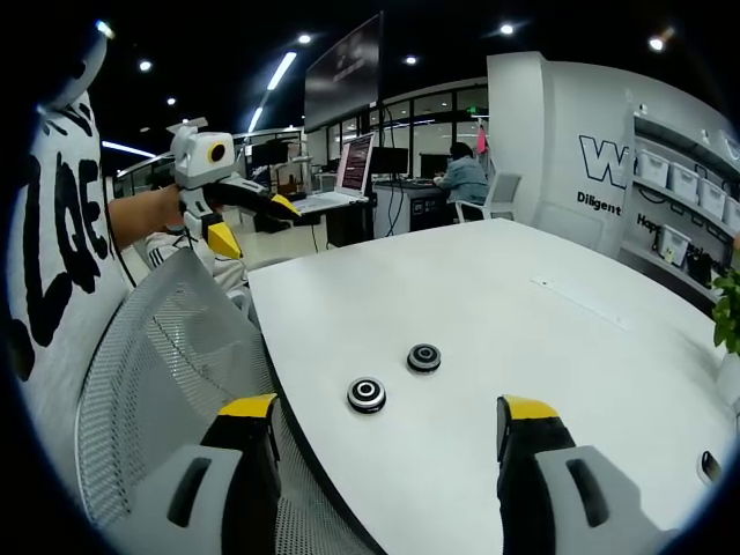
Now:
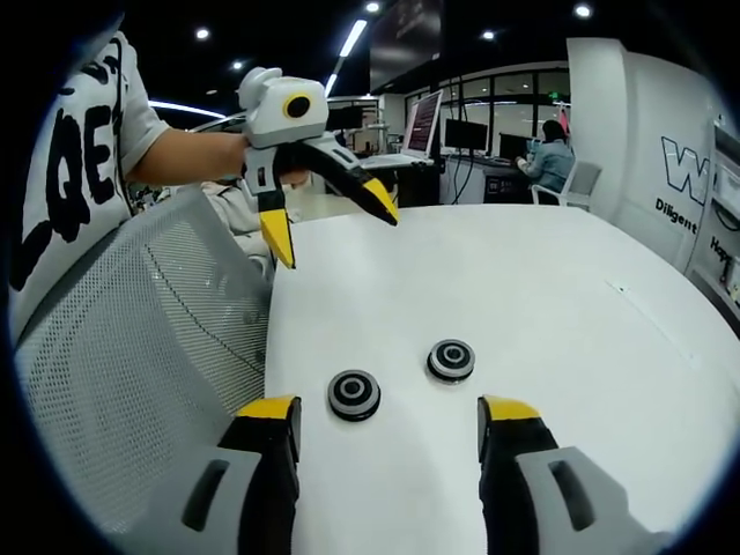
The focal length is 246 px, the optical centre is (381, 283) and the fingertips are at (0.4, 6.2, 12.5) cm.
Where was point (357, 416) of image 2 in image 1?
[371, 409]
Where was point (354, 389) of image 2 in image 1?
[367, 389]
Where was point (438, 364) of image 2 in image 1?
[416, 361]
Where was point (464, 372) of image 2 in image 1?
[435, 364]
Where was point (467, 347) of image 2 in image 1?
[433, 347]
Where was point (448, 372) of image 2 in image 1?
[424, 365]
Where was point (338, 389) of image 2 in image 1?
[355, 390]
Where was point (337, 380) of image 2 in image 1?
[353, 385]
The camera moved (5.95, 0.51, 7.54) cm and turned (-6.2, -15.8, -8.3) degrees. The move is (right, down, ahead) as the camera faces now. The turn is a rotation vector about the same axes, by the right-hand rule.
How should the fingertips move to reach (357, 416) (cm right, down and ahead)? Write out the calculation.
Same point in image 1: (371, 409)
Lens distortion: large, but it mostly cancels out here
Corrected for the turn = (371, 409) rotated by (6.2, 15.8, 8.3) degrees = (423, 381)
Parallax in x = 423 - 357 = 66 px
Pixels from centre = 423 - 381 = 42 px
Depth = (focal length * move right - pixels from centre * move ahead) / parallax = (246 * 5.95 - 42 * 7.54) / 66 = (1463.7 - 316.68) / 66 = 1147.02 / 66 = 17.4 cm
Right of the camera ~ -1.9 cm
Down from the camera ~ 10.5 cm
Offset = (right, down, depth) - fingertips = (-1.9, 10.5, 17.4) - (0.4, 6.2, 12.5) = (-2.3, 4.3, 4.9) cm
Would closing now pinch that exact spot? no
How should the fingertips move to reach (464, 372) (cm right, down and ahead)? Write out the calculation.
Same point in image 1: (435, 364)
Lens distortion: too large to triangulate
Depth by eye ~ 19.4 cm
Right of the camera ~ 7.1 cm
Down from the camera ~ 7.7 cm
Offset = (right, down, depth) - fingertips = (7.1, 7.7, 19.4) - (0.4, 6.2, 12.5) = (6.7, 1.5, 6.9) cm
Would closing now pinch that exact spot? no
